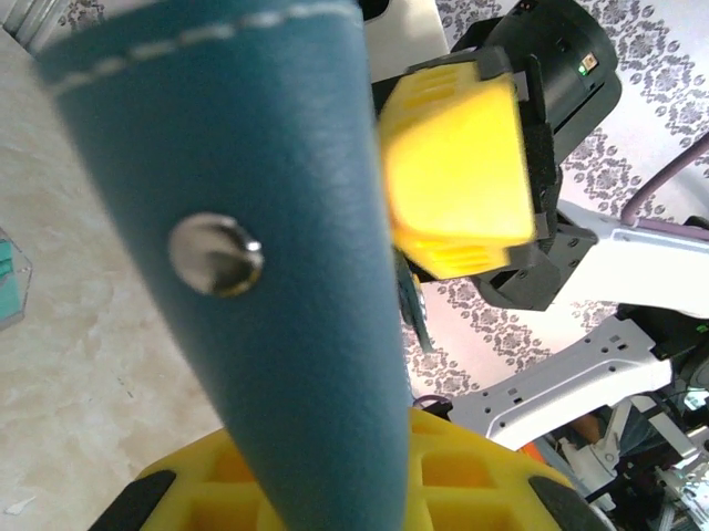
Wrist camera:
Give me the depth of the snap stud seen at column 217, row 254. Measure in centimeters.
4 cm

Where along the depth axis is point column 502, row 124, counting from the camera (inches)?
3 in

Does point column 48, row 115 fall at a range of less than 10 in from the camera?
no

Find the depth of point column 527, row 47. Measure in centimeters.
19 cm

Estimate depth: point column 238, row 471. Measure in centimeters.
7 cm

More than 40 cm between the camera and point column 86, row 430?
no

